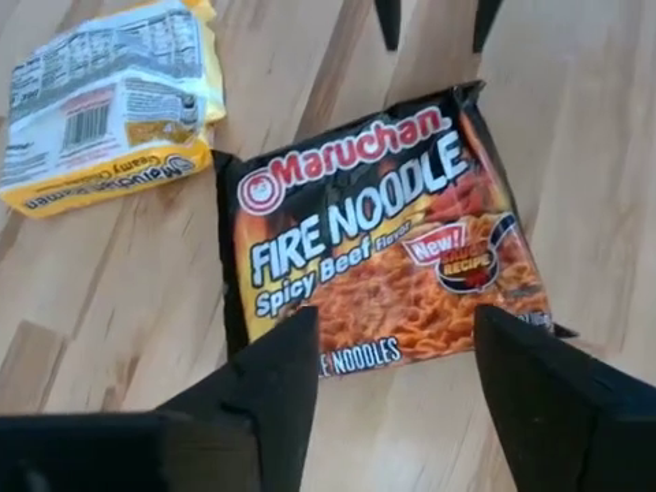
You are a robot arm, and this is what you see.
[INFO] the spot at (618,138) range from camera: 0.194 m
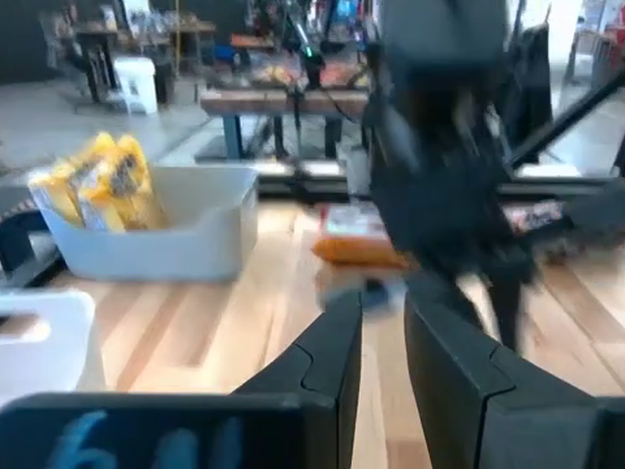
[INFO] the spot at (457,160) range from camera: 0.193 m
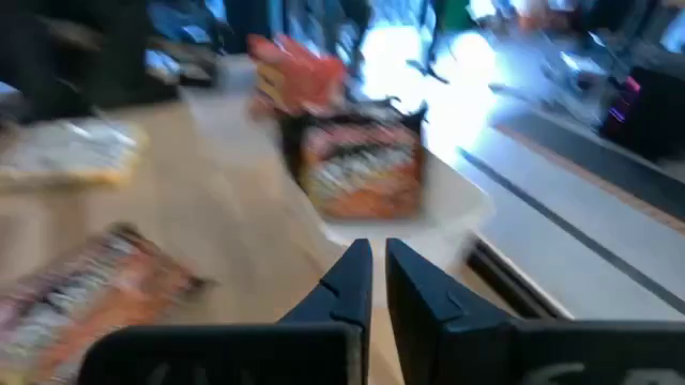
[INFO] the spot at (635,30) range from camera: 2.677 m
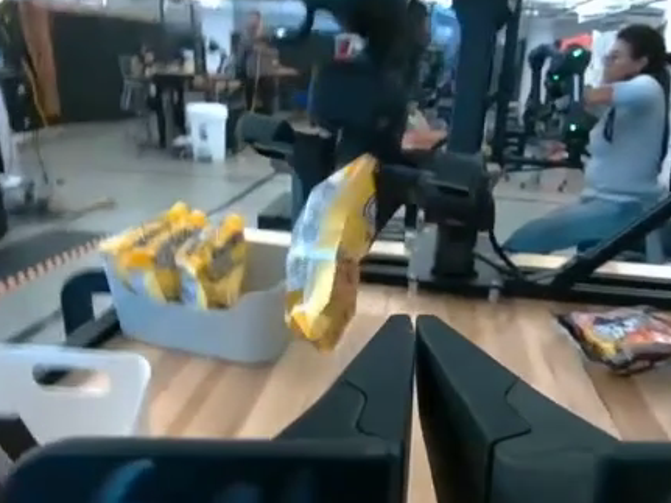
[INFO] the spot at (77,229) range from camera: 3.649 m
